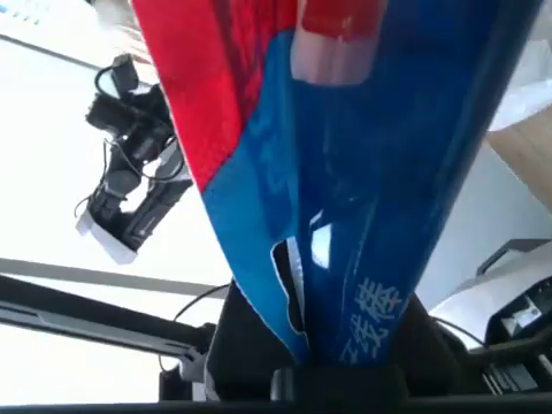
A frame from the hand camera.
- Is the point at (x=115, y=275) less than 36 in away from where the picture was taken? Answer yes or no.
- no
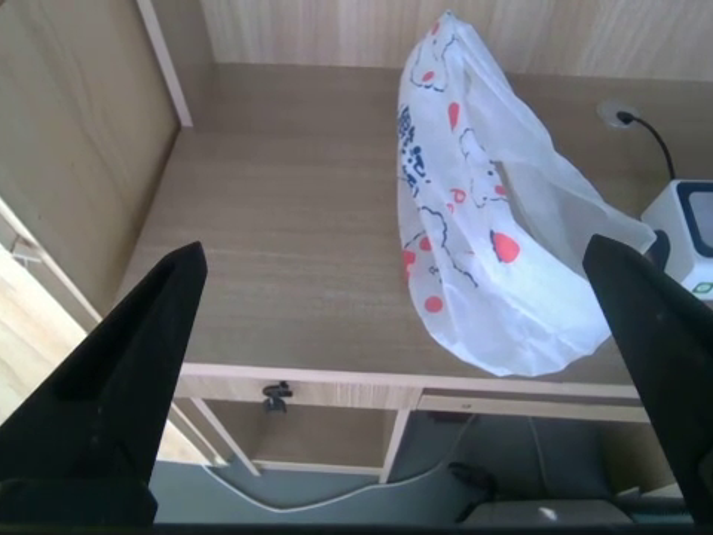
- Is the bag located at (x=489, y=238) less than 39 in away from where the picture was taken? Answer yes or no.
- yes
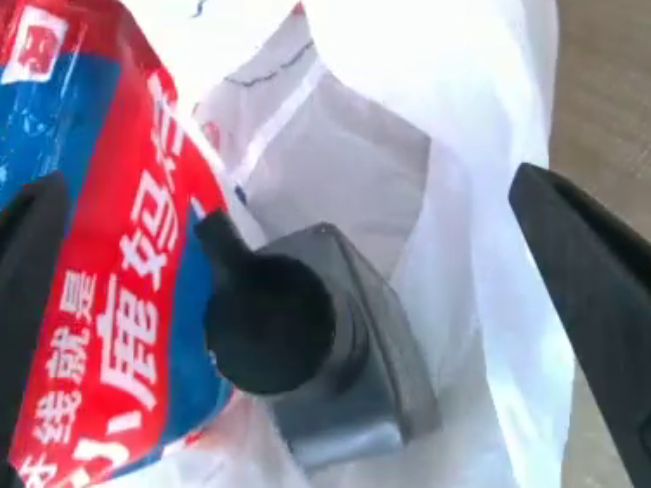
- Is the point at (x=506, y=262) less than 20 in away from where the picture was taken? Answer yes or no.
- yes
